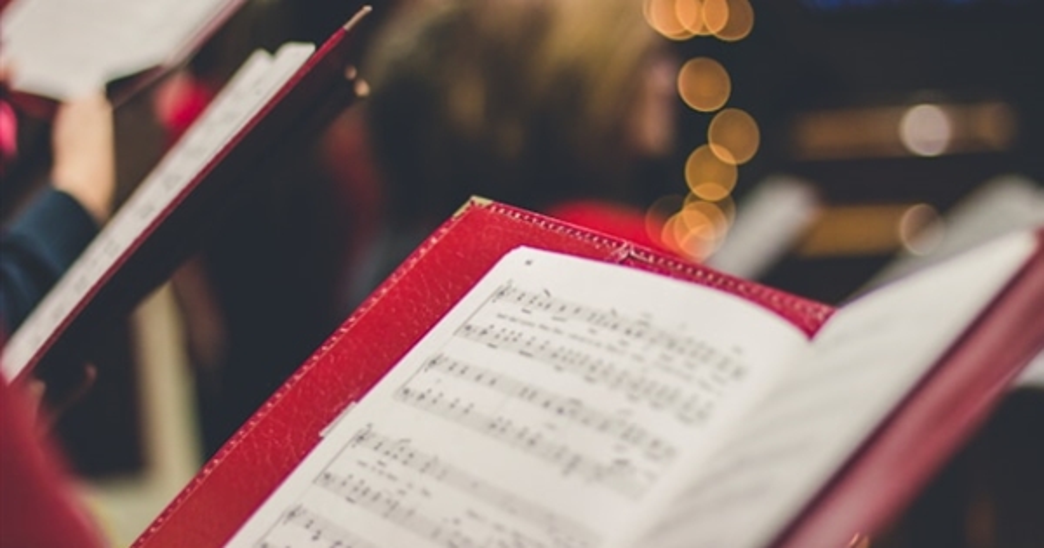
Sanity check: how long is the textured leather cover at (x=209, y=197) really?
0.29 m
